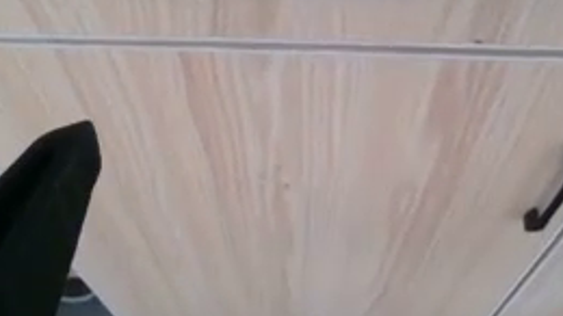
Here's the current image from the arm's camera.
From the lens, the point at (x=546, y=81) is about 0.399 m away.
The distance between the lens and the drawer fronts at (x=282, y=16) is 0.362 m.
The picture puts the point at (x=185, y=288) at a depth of 0.732 m.
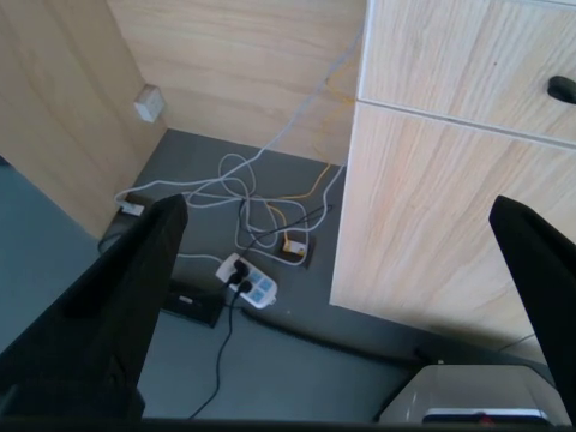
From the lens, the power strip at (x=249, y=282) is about 1.056 m away.
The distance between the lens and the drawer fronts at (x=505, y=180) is 0.437 m.
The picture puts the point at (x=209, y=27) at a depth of 0.941 m.
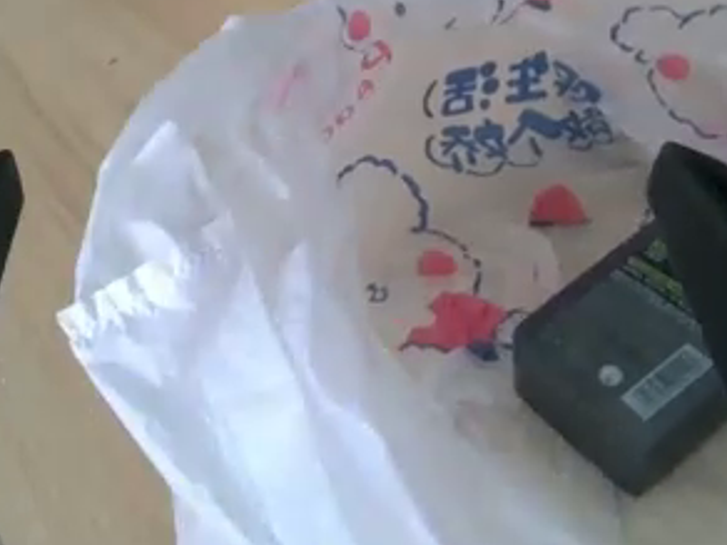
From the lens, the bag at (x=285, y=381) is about 0.171 m away.
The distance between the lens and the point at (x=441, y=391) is 0.323 m.
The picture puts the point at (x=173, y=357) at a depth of 0.179 m.
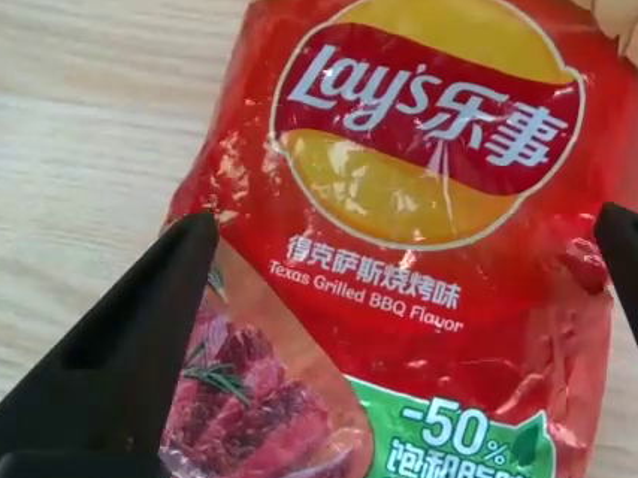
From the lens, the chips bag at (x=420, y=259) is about 0.125 m away.
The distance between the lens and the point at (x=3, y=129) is 0.221 m.
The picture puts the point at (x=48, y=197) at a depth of 0.212 m.
